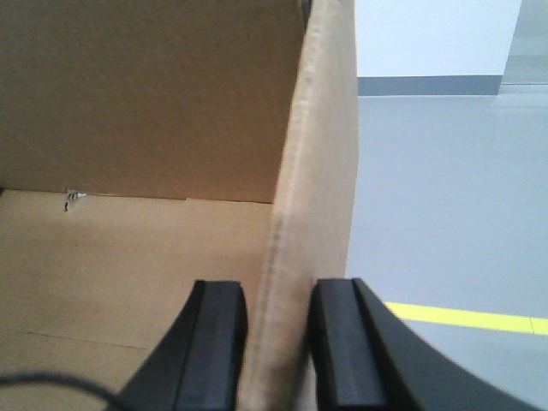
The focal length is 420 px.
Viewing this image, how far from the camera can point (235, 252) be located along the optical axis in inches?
13.29

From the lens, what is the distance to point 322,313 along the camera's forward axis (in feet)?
0.32

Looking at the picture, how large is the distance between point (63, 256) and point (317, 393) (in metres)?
0.34

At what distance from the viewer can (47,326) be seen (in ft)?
1.12

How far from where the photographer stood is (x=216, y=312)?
95mm

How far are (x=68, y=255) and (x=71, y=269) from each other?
0.061 feet

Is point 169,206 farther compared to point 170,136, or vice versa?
point 169,206

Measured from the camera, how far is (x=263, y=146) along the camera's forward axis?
0.916 feet

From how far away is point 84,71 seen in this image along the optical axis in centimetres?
22.9

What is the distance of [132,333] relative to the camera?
0.32 metres

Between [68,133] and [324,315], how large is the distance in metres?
0.27

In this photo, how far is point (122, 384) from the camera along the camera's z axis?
311 millimetres

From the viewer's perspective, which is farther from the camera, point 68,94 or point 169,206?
point 169,206

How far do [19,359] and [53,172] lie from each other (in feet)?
0.48

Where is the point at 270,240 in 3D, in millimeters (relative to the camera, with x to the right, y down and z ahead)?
(-1, 11, 92)

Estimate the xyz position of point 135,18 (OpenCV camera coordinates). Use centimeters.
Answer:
(-5.7, -7.1, 17.8)

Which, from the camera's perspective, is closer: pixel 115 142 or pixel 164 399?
pixel 164 399

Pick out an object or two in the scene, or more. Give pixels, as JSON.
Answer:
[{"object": "grey skirting", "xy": [428, 86]}]
